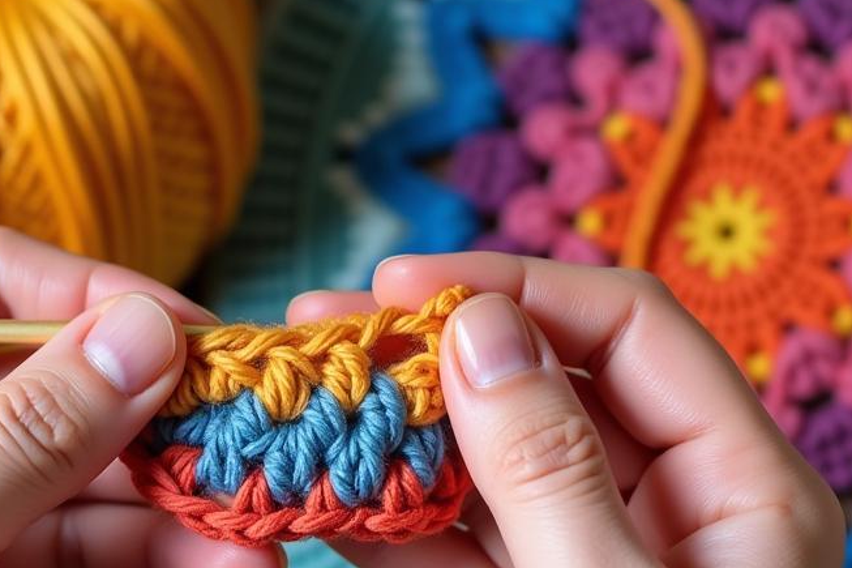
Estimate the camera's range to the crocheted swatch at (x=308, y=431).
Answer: ~12.2 inches
